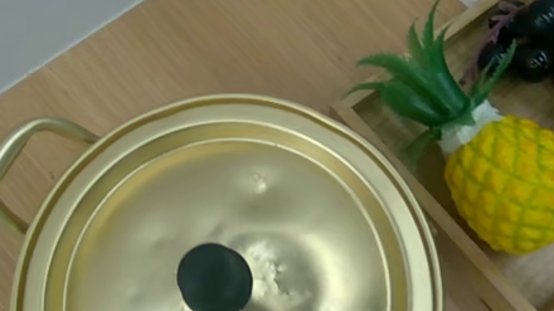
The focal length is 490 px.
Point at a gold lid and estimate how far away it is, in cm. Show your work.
Position in the image: (306, 228)
Opposite edges: (10, 305), (440, 305)
Size in the image = 440 - 10 = 430 px
Physical size ≈ 16.9 cm
Depth = focal length × physical size / size in the image = 490 × 16.9 / 430 = 19.3 cm
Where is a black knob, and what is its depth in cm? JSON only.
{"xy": [214, 280], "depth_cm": 16.9}
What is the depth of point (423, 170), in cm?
27.3
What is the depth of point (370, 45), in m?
0.31
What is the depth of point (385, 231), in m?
0.20
